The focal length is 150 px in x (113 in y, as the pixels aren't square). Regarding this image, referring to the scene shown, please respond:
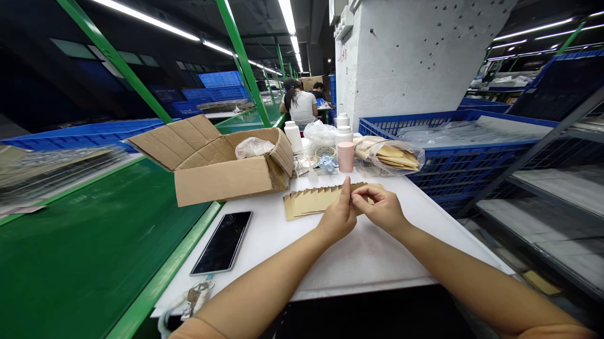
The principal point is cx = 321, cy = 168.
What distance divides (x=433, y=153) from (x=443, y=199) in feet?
1.66

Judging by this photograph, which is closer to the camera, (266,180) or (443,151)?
(266,180)

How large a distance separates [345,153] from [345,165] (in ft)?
0.20

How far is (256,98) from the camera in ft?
3.20

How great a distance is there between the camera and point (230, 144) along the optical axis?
24.30 inches

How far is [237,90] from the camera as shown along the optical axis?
2382 millimetres

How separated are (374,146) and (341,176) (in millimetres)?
177

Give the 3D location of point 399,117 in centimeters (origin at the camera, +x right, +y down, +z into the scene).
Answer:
(54.0, -47.5, 105.6)

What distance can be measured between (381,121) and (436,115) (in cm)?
42.9

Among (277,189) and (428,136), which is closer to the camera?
(277,189)

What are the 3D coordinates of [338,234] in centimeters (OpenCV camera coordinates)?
(3.0, 15.1, 26.0)

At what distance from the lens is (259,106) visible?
3.248 feet

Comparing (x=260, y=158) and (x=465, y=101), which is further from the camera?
(x=465, y=101)

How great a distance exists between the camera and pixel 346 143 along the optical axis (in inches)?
20.24

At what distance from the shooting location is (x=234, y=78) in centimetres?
225.3

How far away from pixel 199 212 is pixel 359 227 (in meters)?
0.46

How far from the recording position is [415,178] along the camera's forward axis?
666 millimetres

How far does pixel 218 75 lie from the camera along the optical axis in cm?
227.2

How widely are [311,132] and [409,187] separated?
45.0cm

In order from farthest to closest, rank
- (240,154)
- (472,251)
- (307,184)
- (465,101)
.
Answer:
(465,101) → (240,154) → (307,184) → (472,251)

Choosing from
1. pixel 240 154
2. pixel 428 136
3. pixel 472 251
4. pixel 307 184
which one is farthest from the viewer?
pixel 428 136

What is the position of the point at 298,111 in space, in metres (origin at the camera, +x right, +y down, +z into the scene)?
(-0.252, -0.842, 1.656)

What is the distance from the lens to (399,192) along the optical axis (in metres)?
0.46
